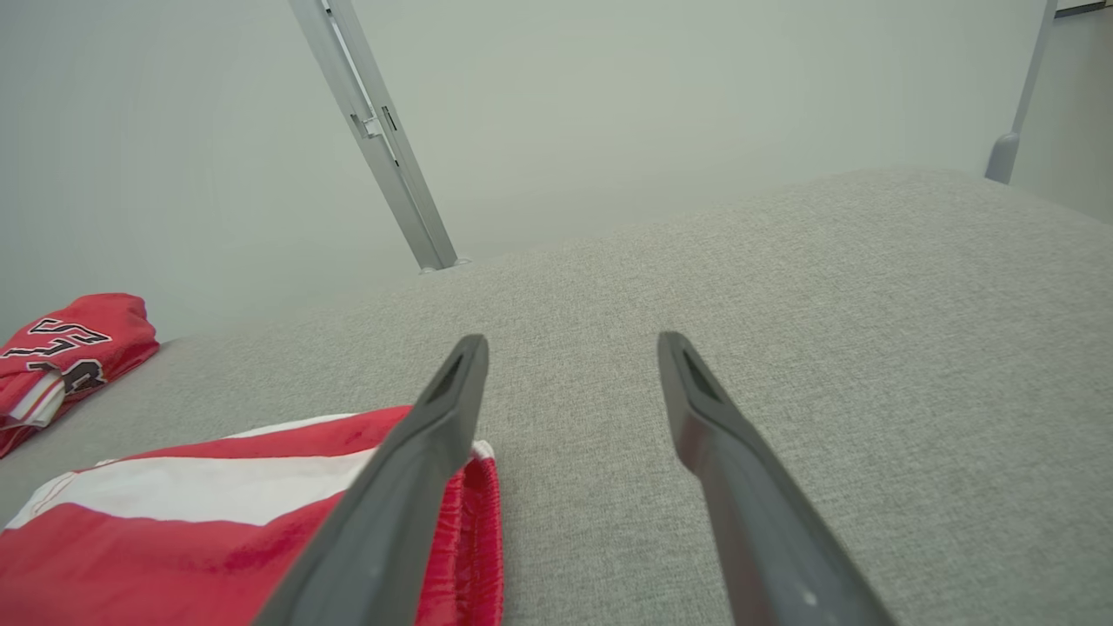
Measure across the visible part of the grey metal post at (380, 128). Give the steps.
Actual span ≈ 7.6 cm
Opposite edges: (355, 140), (399, 120)
Span in the image = √((399 - 355)² + (140 - 120)²) = 48 px
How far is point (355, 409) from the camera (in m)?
0.276
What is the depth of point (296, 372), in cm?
33.1
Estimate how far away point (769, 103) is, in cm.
63.3
